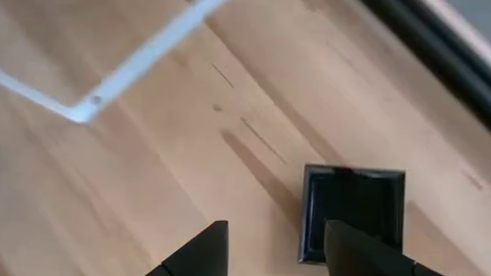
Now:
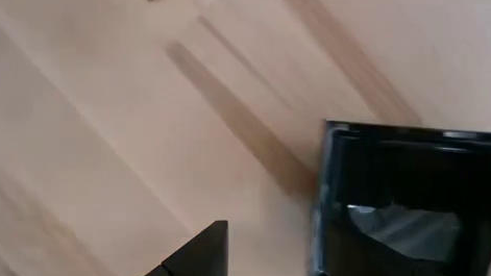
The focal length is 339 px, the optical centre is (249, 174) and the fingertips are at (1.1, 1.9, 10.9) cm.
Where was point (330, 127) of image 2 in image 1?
[307, 170]
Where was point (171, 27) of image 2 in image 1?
[226, 123]
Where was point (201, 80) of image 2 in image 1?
[239, 150]
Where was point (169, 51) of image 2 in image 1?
[224, 136]
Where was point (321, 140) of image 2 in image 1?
[303, 181]
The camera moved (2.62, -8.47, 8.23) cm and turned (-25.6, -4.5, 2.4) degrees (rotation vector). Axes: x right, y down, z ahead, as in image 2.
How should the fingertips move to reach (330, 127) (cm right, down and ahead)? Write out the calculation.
Match in image 1: (307, 170)
Lens distortion: small
Corrected for the turn = (307, 170) rotated by (25.6, 4.5, -2.4) degrees = (340, 1)
Parallax in y = 1 − 127 = -126 px
Pixels from centre = 1 − 174 = -173 px
Depth = (focal length × move down − pixels from centre × move ahead) / parallax = (339 × (-8.47) − (-173) × 8.23) / (-126) = (-2871.33 − (-1423.79)) / (-126) = -1447.54 / (-126) = 11.5 cm
Right of the camera = (x − centre x) × depth / focal length = (330 − 249) × 11.5 / 339 = 2.7 cm
Down from the camera = (y − centre y) × depth / focal length = (127 − 174) × 11.5 / 339 = -1.6 cm
From the fingertips = (right, down, depth) − fingertips = (2.7, -1.6, 11.5) − (1.1, 1.9, 10.9) = (1.6, -3.5, 0.6) cm
If I closed now, would that point be between the fingertips? no
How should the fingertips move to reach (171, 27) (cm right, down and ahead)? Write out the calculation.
Match in image 1: (226, 123)
Lens distortion: small
Corrected for the turn = (226, 123) rotated by (25.6, 4.5, -2.4) degrees = (245, -55)
Parallax in y = -55 − 27 = -82 px
Pixels from centre = -55 − 174 = -229 px
Depth = (focal length × move down − pixels from centre × move ahead) / parallax = (339 × (-8.47) − (-229) × 8.23) / (-82) = (-2871.33 − (-1884.67)) / (-82) = -986.66 / (-82) = 12.0 cm
Right of the camera = (x − centre x) × depth / focal length = (171 − 249) × 12.0 / 339 = -2.8 cm
Down from the camera = (y − centre y) × depth / focal length = (27 − 174) × 12.0 / 339 = -5.2 cm
From the fingertips = (right, down, depth) − fingertips = (-2.8, -5.2, 12.0) − (1.1, 1.9, 10.9) = (-3.9, -7.1, 1.1) cm
If I closed now, would that point be between the fingertips? no
